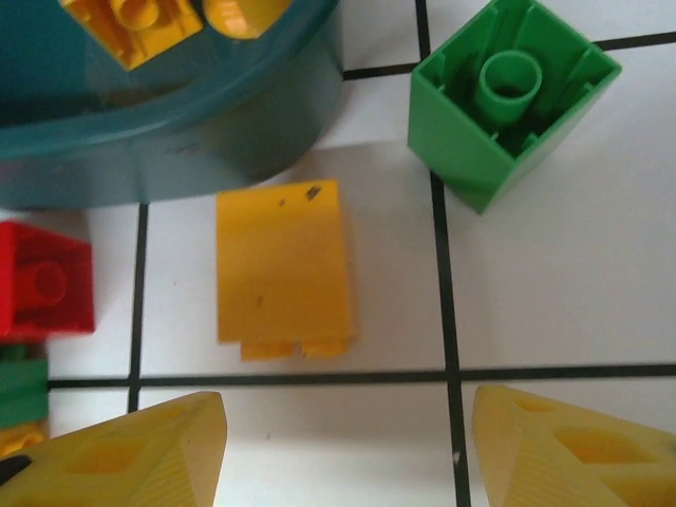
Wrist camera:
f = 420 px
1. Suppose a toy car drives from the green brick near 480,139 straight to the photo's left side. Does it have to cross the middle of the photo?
Yes
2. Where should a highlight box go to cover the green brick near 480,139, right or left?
Right
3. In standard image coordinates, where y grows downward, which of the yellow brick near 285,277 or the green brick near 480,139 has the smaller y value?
The green brick
